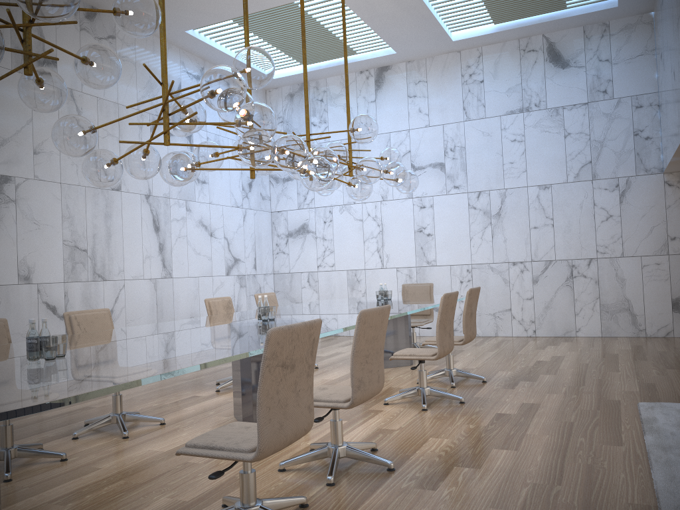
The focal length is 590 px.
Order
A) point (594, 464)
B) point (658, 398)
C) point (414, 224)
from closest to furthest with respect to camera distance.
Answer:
point (594, 464) < point (658, 398) < point (414, 224)

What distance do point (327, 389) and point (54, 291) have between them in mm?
4841

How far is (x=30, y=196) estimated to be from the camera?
23.0ft

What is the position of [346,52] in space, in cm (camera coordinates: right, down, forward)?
(7, -239, 695)

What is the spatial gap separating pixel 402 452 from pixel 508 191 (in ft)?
22.7

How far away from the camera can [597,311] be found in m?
9.36

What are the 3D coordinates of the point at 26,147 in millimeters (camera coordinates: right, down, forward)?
(-3725, -1273, 6991)

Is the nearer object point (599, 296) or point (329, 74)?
point (599, 296)

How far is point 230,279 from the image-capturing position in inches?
416

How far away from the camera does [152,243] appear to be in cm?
881

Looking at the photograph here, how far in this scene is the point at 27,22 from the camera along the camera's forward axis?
310 centimetres

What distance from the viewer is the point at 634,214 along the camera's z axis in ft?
30.0

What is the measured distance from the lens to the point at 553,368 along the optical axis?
267 inches

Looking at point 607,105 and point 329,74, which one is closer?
point 607,105

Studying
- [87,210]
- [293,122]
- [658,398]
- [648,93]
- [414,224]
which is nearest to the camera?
[658,398]

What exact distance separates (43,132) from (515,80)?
23.9 feet

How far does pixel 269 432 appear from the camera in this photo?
2558 mm

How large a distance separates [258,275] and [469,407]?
6.92 meters

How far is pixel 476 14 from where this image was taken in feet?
29.9

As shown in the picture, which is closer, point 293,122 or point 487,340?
point 487,340

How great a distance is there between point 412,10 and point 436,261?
13.7 feet

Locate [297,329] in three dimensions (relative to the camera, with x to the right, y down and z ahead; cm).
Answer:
(-19, 34, 267)

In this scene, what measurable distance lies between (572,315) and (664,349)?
1844 millimetres
